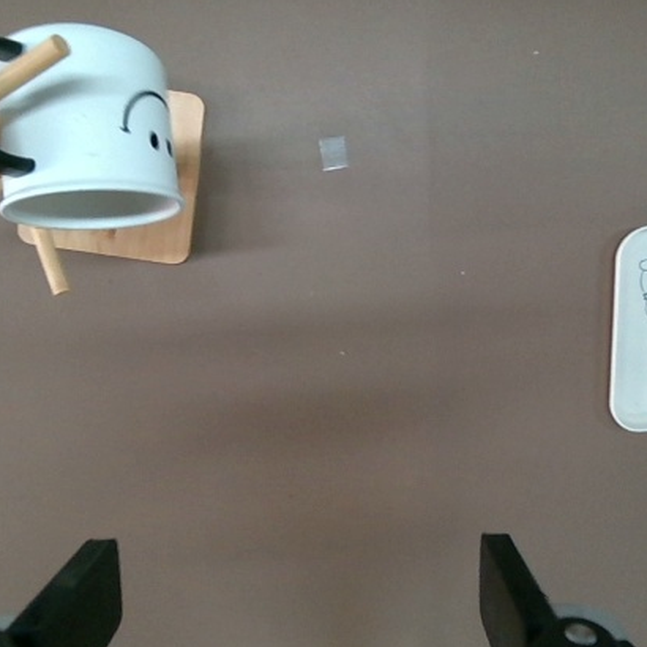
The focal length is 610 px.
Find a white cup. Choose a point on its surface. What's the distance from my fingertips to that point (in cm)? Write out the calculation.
Where the fingertips would meet: at (304, 550), depth ≈ 16.4 cm
White cup: at (82, 158), depth ≈ 29.4 cm
Ahead = object depth − fingertip depth = 29.4 − 16.4 = 13.0 cm
Right of the fingertips ≈ -11.5 cm
Down from the fingertips ≈ -14.0 cm
Straight-line distance = √(ahead² + right² + down²) = √(13.0² + (-11.5)² + (-14.0)²) = 22.3 cm
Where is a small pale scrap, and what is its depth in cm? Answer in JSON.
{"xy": [332, 147], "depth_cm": 58.7}
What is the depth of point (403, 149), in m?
0.591
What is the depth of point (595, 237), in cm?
61.8
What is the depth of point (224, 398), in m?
0.624
